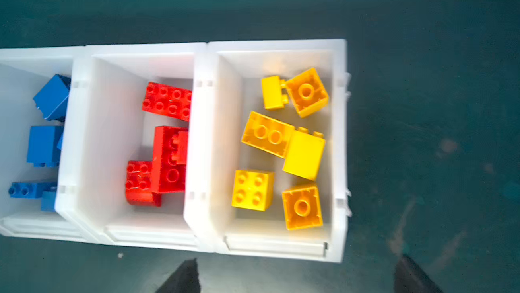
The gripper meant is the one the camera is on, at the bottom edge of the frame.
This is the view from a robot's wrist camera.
With respect to the gripper, is the small yellow lego located at column 303, row 213 located on the left or on the right? Answer: right
Give the along-axis distance from the fingertip plane to the small yellow lego located at column 303, row 213. Roughly is fine. Answer: about 0.12m
